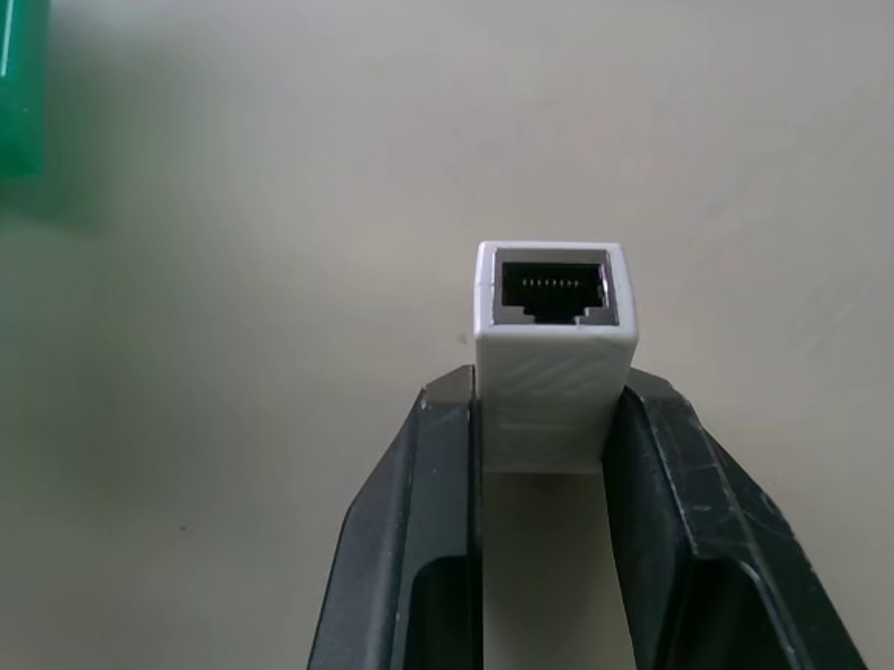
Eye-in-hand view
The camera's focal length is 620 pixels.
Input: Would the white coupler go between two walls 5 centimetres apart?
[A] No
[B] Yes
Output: B
